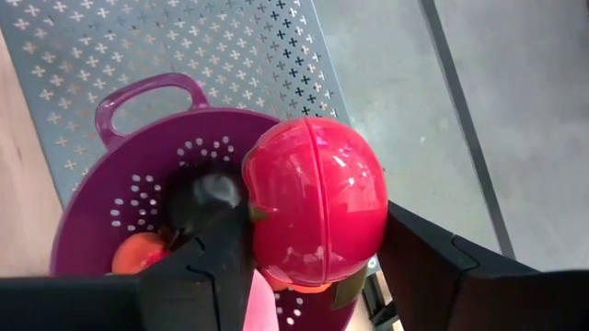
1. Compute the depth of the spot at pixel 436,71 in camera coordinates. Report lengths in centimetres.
147.5
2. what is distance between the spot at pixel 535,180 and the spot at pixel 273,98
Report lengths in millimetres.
1910
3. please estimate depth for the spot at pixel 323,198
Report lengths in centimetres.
8.1
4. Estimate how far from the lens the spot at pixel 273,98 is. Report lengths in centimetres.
23.4
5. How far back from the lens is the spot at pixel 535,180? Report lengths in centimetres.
160.5
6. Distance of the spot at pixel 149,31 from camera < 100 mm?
no
